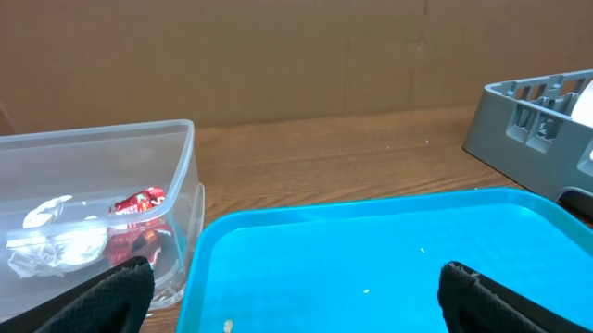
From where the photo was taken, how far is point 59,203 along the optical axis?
303 mm

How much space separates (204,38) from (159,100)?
0.148m

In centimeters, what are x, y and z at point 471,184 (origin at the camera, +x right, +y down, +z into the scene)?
(24.2, 2.4, 41.6)

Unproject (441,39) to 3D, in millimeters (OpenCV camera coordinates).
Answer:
(282, -251, 584)

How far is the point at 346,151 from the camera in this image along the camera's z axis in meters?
0.507

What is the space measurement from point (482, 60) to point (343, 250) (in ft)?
1.794

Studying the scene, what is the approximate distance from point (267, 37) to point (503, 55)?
1.609ft

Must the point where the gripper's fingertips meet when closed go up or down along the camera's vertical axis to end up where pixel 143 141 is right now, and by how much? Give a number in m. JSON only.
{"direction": "up", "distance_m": 0.066}

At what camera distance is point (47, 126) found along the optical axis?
572 mm

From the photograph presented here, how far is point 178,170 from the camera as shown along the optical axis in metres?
0.272

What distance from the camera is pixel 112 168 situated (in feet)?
1.262

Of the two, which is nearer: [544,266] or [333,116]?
[544,266]

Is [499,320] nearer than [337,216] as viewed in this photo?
Yes

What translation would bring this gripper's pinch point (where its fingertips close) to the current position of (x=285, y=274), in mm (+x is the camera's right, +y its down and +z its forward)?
(-10, 71, 199)

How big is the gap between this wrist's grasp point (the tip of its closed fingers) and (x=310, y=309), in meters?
0.190

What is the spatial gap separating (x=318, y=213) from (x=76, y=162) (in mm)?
306

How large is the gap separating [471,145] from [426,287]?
0.981 feet

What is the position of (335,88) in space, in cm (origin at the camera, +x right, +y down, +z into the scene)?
(7.7, -15.9, 60.7)

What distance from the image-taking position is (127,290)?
8.2 centimetres

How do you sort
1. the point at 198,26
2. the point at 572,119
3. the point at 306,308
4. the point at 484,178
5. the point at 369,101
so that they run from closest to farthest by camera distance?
the point at 306,308, the point at 572,119, the point at 484,178, the point at 198,26, the point at 369,101

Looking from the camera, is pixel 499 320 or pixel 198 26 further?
pixel 198 26

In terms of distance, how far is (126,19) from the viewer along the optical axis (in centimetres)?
49.7

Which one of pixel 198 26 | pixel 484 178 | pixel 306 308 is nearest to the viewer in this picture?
pixel 306 308

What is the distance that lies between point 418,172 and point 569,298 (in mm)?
220

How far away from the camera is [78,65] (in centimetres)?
52.3

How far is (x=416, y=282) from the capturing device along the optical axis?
0.282m

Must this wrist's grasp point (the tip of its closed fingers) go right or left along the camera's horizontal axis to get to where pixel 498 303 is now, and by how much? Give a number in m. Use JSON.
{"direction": "right", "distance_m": 0.048}
